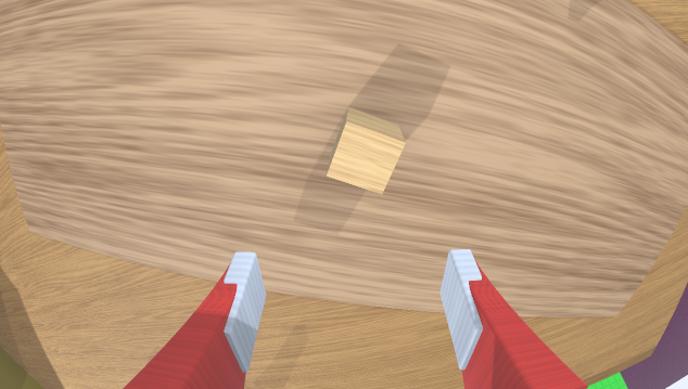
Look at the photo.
What's the camera depth reading for the point at (182, 223)?
approx. 192 mm
the point at (446, 114) further from lens than the point at (289, 357)
no
Is the cube at (366, 151) further away from the camera than the point at (323, 169)?
no
Is the point at (153, 70) farther from the camera than the point at (268, 388)?
no
